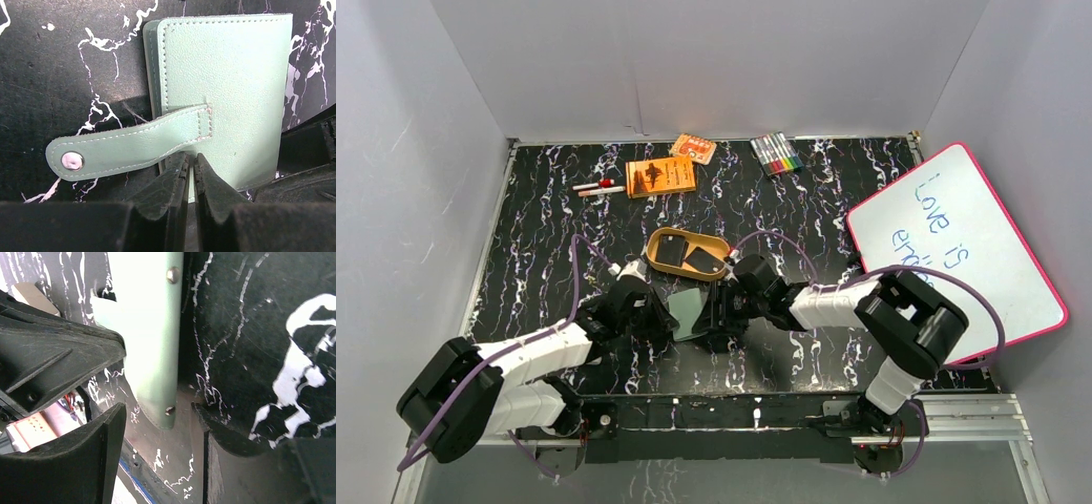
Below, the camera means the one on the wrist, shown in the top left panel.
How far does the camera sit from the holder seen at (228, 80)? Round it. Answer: Approximately 14 centimeters.
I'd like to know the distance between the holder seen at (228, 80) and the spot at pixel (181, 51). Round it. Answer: 3 centimeters or so.
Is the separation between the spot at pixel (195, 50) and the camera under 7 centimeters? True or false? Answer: false
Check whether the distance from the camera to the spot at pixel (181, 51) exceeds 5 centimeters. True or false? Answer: true
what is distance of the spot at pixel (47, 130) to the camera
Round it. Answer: 12 centimeters or so.
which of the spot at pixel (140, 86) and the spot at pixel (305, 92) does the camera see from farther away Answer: The spot at pixel (305, 92) is the more distant one.
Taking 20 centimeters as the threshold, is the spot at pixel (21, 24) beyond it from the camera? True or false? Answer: false
